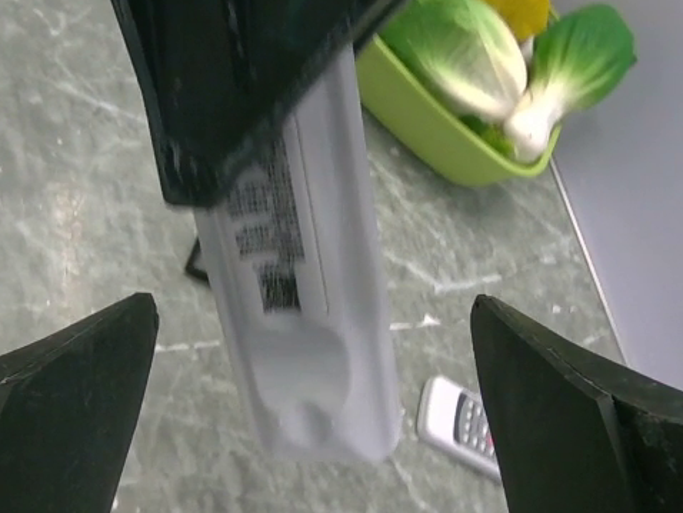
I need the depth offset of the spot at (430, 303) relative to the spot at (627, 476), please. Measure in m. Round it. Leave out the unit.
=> 0.45
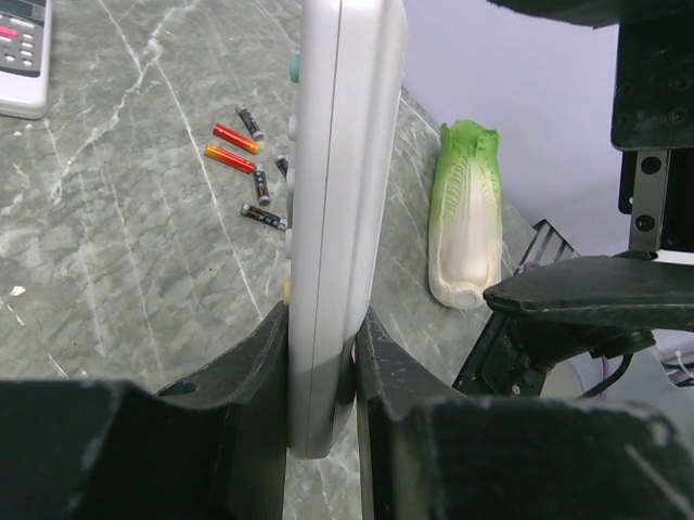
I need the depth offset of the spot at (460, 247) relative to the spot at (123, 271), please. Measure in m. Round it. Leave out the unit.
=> 0.13
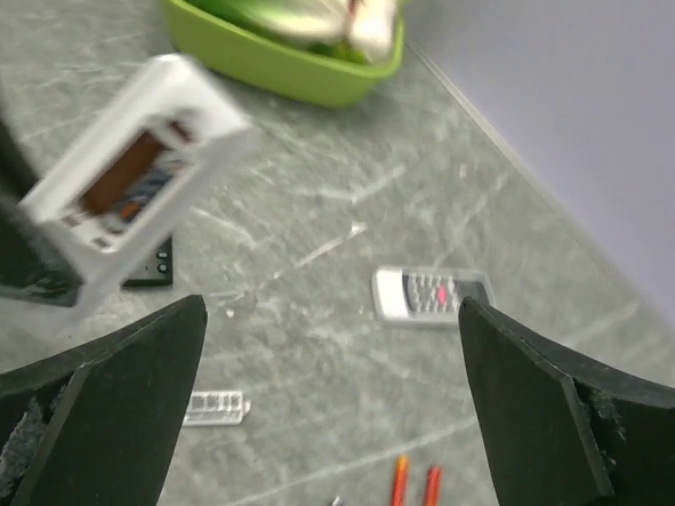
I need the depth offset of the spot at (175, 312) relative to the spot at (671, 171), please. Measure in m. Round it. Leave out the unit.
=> -0.39
